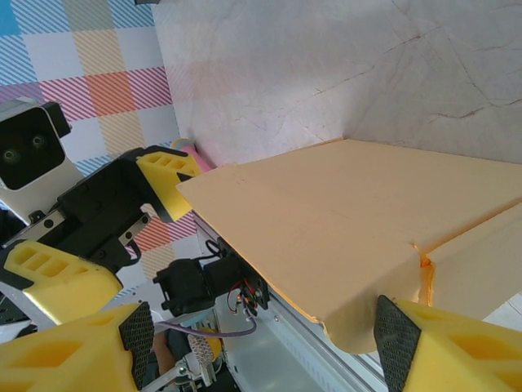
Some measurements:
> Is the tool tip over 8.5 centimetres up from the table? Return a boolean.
True.
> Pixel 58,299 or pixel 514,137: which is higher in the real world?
Pixel 58,299.
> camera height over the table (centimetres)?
17.9 centimetres.
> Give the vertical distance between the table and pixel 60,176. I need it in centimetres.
20.8 centimetres.
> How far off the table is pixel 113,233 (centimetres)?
18.7 centimetres.
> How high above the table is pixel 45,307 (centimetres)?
22.2 centimetres.
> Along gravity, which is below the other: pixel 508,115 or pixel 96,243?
Pixel 508,115.
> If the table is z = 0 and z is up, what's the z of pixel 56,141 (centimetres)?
20.2 centimetres.
